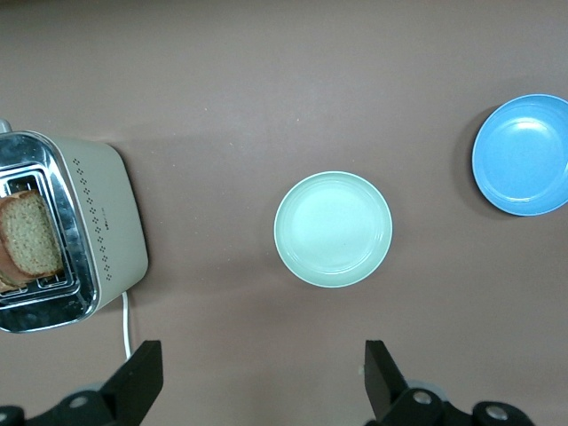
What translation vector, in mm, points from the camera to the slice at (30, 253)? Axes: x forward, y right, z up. [407, -306, -44]
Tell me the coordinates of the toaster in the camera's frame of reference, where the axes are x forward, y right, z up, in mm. [445, -270, 52]
